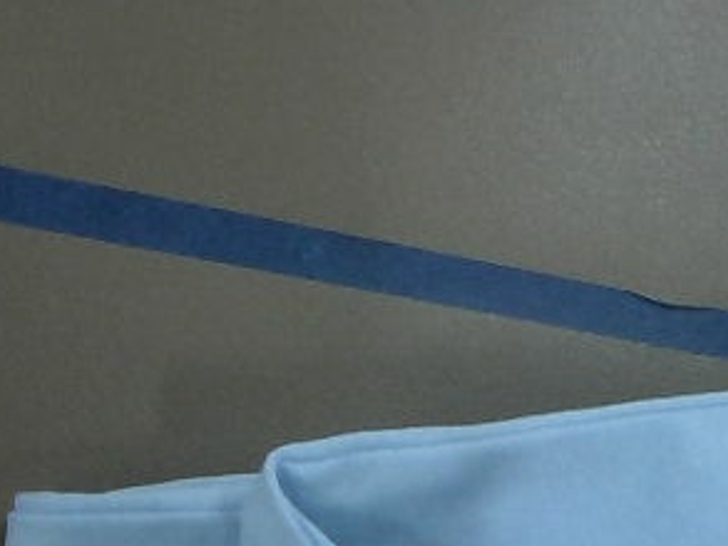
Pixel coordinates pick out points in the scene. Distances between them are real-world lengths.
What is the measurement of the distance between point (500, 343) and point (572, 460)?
2.7 cm

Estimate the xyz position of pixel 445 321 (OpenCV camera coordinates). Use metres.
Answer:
(0.015, 0.009, 0.210)

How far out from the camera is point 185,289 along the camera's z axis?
202mm

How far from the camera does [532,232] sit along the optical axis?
0.719 ft

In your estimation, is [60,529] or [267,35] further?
[267,35]

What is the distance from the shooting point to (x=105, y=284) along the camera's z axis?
0.20 metres

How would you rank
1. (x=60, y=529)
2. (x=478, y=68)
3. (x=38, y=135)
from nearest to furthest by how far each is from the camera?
(x=60, y=529) < (x=38, y=135) < (x=478, y=68)

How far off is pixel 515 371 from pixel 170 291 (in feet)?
0.21

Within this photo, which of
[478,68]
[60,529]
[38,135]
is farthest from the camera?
[478,68]

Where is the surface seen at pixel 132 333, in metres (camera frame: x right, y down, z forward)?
(-0.038, 0.010, 0.198)

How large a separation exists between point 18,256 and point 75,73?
35 mm

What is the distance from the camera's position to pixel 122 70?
8.37 inches

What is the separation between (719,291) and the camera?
8.77 inches

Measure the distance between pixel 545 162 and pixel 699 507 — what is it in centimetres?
7.2

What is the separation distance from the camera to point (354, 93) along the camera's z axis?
0.22 metres

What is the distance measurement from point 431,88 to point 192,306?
63 millimetres

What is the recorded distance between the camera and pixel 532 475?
19.2 cm

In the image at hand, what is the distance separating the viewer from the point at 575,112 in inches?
9.00

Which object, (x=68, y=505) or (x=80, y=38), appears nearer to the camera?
(x=68, y=505)

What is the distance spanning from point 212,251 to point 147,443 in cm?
3.5

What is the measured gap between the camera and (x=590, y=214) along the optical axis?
0.22 meters

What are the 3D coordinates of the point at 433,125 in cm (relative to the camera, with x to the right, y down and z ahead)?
(1.3, -2.8, 22.2)
